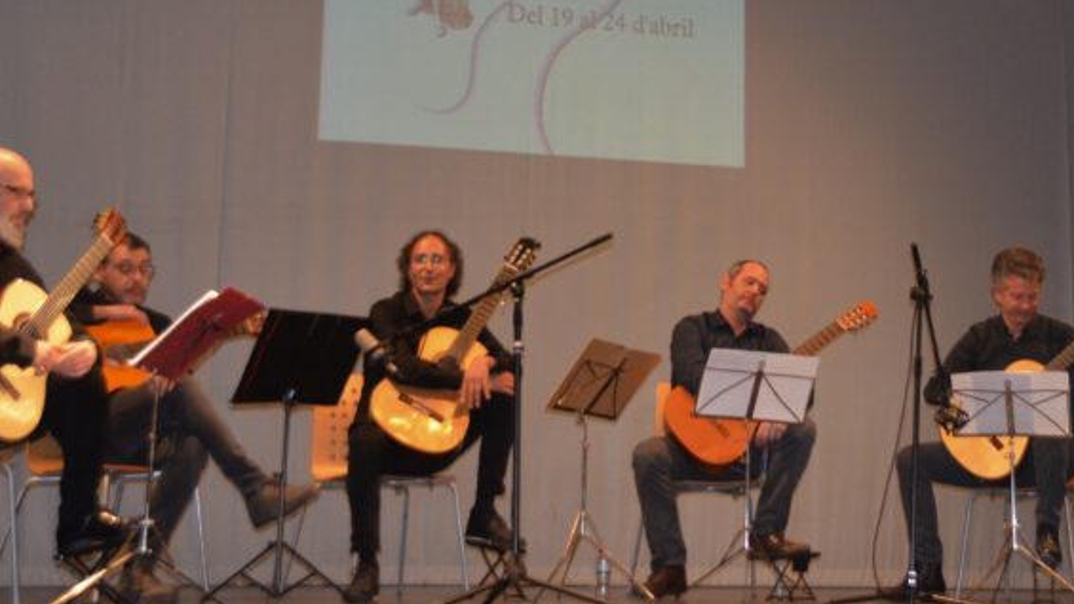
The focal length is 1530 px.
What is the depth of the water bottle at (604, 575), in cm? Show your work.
Edges: (603, 556), (604, 594)
Actual size across the line of sight ≈ 14.5 cm
Apparent size = √((604 − 603)² + (594 − 556)²) = 38 px
Depth = focal length × actual size ÷ apparent size = 1530 × 14.5 ÷ 38 = 583.8 cm
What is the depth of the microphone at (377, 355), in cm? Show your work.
Edges: (356, 331), (398, 373)
Actual size across the line of sight ≈ 18.9 cm
Apparent size = √((398 − 356)² + (373 − 331)²) = 59 px
Depth = focal length × actual size ÷ apparent size = 1530 × 18.9 ÷ 59 = 490.1 cm
